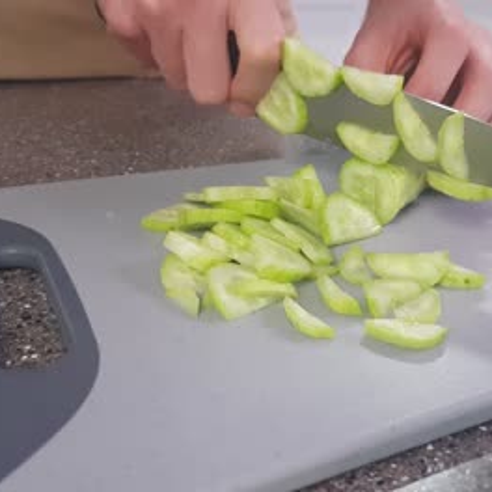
the green cucumber slice at pixel (x=405, y=332) distance from lens	50.2 cm.
the cutting board handle hole depth value	53.4 cm.
depth of the knife	60.2 cm.
the green cucumber slice at pixel (x=405, y=332) max extent	3.7 cm.
